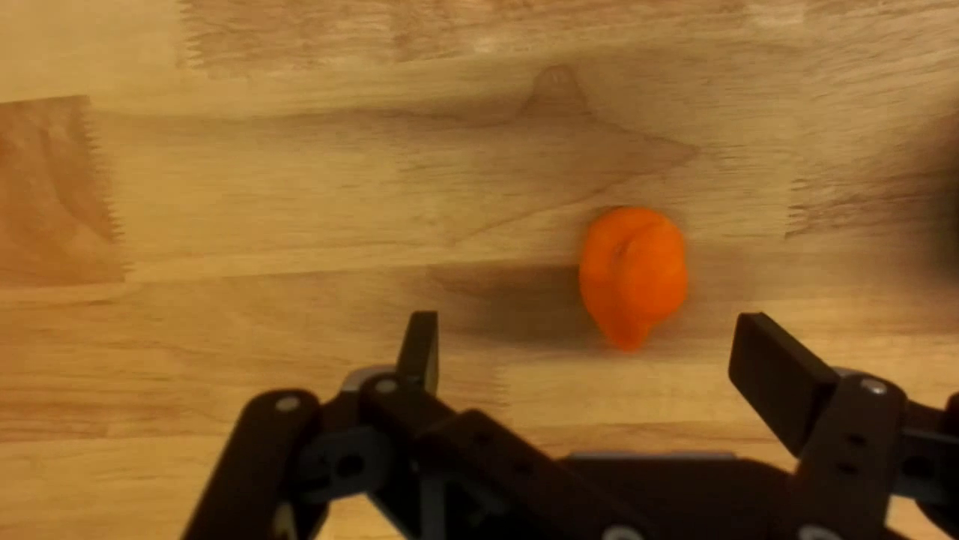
[request] How far away does the orange rubber duck at [637, 263] sit from the point where this was shot? No need to be exact.
[reply] Around 175 millimetres.
[request] For the orange rubber duck at [637, 263], is its width over 60 millimetres?
[reply] no
